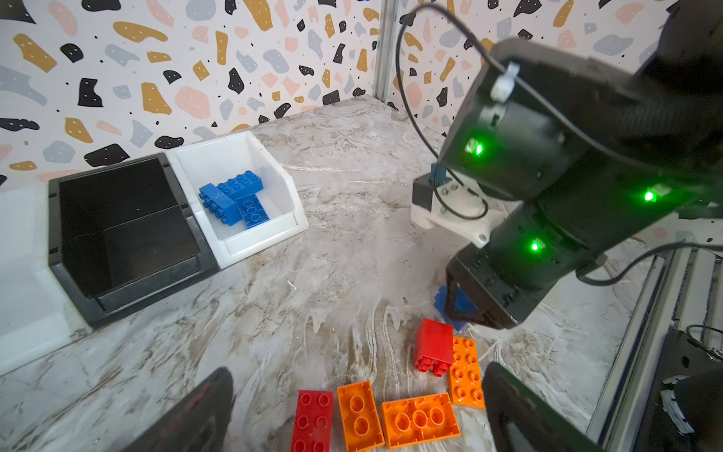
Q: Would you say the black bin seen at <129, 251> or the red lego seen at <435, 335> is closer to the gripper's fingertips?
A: The red lego.
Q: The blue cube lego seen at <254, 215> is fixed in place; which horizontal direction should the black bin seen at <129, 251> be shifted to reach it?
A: Right.
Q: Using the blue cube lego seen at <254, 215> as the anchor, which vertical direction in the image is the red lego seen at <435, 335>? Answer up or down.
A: Down.
